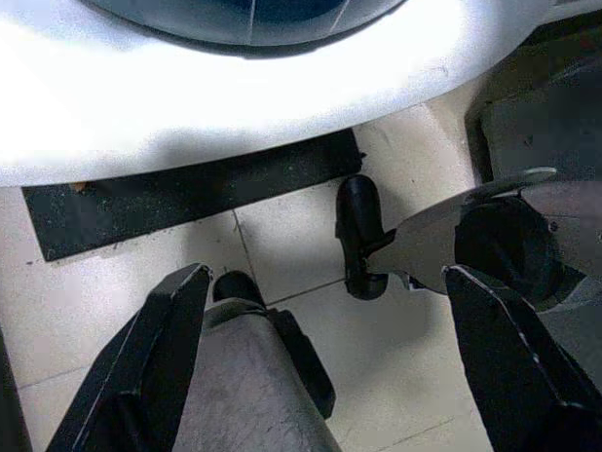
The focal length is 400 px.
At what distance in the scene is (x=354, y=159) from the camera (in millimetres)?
638

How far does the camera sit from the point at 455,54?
0.233 metres

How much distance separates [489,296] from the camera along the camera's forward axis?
9.0 centimetres

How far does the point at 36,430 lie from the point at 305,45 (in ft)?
2.153

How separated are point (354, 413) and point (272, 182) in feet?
1.328

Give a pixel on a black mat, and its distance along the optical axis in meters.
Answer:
[183, 194], 0.592 meters

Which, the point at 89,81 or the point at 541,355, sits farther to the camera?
the point at 89,81

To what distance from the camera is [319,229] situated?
0.635 metres

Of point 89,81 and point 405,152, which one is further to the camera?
point 405,152

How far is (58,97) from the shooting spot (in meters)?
0.184

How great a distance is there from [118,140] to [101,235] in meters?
0.437

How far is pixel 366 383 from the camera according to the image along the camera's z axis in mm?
665

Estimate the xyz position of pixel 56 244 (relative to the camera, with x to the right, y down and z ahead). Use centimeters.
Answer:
(-35.3, 2.7, 56.9)

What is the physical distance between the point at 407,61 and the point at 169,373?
211mm

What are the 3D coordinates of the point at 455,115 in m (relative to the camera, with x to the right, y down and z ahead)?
(0.263, -0.189, 0.679)

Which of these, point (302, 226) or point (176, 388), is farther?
point (302, 226)

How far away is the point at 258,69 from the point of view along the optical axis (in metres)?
0.208

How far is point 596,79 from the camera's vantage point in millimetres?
467
